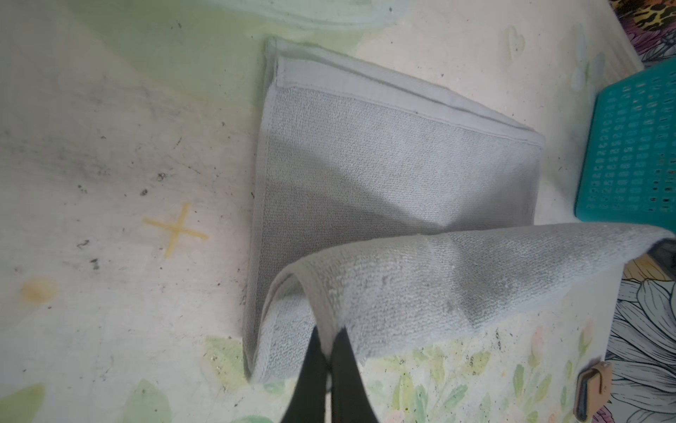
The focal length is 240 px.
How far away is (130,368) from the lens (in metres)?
0.135

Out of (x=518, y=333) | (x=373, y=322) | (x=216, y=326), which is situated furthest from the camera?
(x=518, y=333)

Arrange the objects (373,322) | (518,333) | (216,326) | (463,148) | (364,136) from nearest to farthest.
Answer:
(373,322) < (216,326) < (364,136) < (463,148) < (518,333)

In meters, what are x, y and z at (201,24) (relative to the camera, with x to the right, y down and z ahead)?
(-0.073, -0.096, 0.136)

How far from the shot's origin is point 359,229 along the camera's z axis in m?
0.190

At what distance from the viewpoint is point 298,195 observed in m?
0.168

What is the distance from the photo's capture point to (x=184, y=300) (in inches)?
5.67

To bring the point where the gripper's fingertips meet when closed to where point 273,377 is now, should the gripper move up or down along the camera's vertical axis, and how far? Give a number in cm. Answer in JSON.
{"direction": "down", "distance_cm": 6.2}

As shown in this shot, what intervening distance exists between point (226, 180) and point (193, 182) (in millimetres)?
18

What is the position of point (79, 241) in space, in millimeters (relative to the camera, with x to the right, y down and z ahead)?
(-128, 18, 121)

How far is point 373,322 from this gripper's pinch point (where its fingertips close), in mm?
24

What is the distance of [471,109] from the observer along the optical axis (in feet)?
0.789

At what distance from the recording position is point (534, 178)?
300mm

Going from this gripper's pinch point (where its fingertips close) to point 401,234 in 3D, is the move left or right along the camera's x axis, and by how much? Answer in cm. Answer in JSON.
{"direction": "right", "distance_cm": 6.5}

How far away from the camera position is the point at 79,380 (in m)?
0.126

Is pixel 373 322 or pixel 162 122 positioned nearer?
pixel 373 322

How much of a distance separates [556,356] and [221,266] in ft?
1.728

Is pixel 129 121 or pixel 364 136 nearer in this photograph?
pixel 129 121

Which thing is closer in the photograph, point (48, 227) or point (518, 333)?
point (48, 227)

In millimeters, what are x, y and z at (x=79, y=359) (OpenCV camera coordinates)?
(-132, 77, 125)

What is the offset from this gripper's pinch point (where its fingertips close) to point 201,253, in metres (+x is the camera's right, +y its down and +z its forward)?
(-0.078, -0.022, 0.052)

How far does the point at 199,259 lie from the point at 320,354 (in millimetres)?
104

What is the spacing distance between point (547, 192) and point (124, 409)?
1.551 feet

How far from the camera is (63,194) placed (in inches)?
4.62

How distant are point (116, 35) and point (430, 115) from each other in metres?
0.222

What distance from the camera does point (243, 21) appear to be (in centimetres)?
14.5

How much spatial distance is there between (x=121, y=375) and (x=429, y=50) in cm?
31.0
